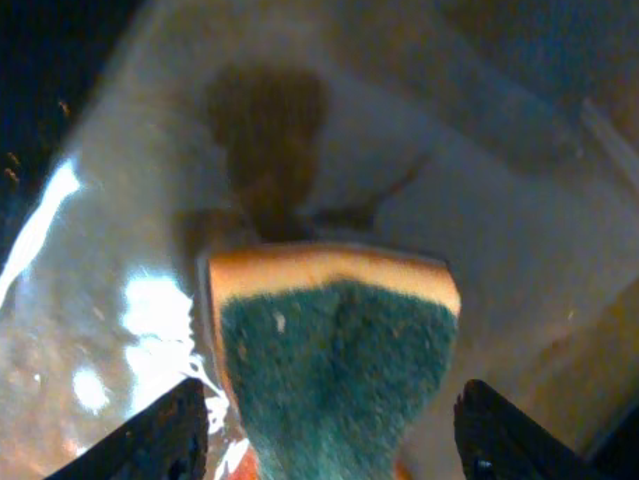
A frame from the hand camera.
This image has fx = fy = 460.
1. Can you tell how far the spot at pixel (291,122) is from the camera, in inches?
Close to 4.2 inches.
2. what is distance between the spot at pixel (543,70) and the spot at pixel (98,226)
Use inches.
approx 4.5 inches
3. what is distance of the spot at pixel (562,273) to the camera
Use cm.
About 12.4 centimeters.
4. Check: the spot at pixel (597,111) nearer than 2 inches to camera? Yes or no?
No.
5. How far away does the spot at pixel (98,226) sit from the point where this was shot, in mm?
I'd estimate 108 millimeters.
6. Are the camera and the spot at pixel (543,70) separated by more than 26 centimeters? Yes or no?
No.
